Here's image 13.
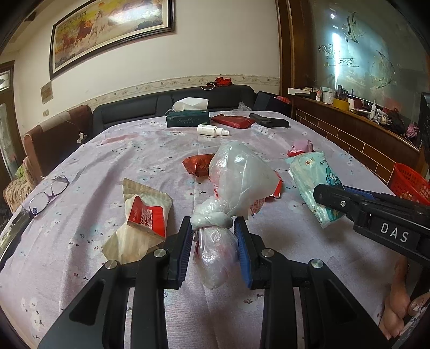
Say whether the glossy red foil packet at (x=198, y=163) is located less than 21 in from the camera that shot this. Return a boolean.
True

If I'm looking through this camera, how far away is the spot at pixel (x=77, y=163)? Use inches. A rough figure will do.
14 in.

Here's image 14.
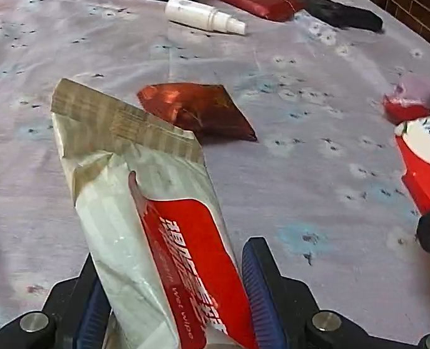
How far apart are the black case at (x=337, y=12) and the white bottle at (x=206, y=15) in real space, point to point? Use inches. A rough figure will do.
9 in.

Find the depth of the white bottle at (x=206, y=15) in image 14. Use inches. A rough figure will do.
16 in.

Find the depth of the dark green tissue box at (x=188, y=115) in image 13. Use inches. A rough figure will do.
20 in.

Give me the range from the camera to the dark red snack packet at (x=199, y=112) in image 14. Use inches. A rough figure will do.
9 in.

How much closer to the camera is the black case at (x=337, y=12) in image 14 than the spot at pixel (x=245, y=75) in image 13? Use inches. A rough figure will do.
41 in.

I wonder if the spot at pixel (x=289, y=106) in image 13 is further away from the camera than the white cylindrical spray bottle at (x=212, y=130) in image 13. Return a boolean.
True

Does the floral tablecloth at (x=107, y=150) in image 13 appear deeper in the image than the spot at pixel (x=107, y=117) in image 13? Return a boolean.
False

